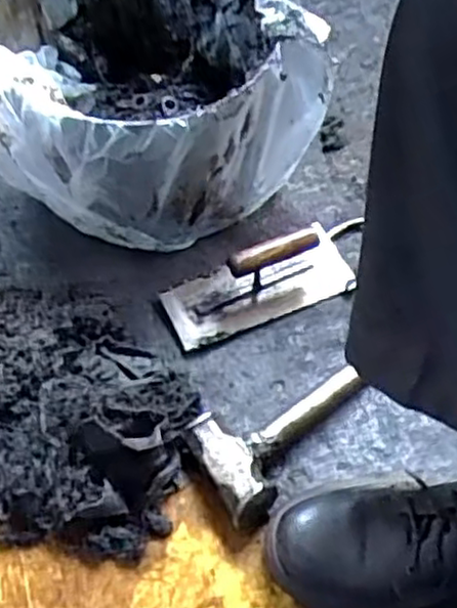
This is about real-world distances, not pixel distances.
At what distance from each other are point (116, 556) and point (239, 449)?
0.13 metres

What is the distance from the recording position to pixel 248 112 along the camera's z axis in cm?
69.3

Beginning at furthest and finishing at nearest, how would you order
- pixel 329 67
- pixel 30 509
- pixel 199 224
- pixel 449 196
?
pixel 199 224 → pixel 329 67 → pixel 30 509 → pixel 449 196

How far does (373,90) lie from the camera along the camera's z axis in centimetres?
93.9

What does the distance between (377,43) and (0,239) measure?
55.8 cm

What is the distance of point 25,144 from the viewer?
0.67 meters

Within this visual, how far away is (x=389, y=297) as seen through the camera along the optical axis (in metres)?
0.49

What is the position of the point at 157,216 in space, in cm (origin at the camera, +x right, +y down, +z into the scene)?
(-7.1, -8.9, 74.8)

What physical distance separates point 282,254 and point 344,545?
11.31 inches

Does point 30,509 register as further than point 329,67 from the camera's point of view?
No

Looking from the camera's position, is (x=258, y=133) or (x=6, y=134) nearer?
(x=6, y=134)

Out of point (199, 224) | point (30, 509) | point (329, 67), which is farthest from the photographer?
point (199, 224)

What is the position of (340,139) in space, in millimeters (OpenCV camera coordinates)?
(136, -199, 882)

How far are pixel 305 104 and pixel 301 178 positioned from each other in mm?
118

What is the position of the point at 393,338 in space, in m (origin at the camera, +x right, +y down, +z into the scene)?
(0.117, 0.024, 0.517)

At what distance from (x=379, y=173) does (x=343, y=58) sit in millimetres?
600

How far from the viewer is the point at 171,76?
81.8 cm

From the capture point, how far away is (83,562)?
627 millimetres

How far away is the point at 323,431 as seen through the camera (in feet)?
2.26

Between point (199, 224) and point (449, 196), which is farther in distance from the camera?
point (199, 224)

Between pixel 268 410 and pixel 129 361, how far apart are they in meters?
0.14

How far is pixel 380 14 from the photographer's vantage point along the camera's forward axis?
1.01 meters

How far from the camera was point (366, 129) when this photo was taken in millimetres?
886
